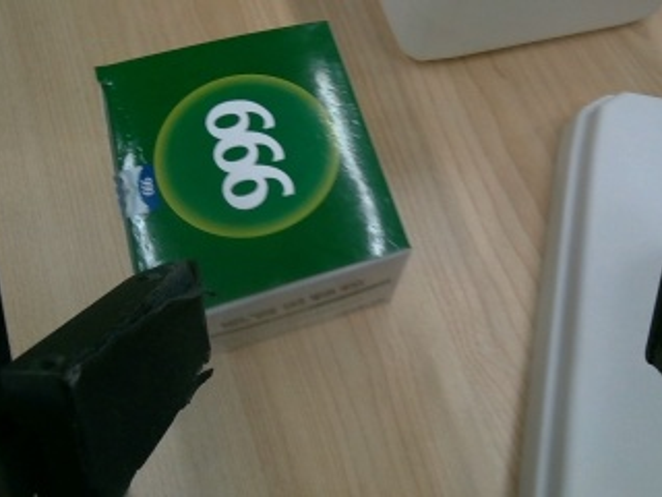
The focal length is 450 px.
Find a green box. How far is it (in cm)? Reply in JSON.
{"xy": [255, 195], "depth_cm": 13.0}
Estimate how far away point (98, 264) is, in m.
0.19
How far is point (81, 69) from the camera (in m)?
0.22
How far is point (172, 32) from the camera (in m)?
0.23
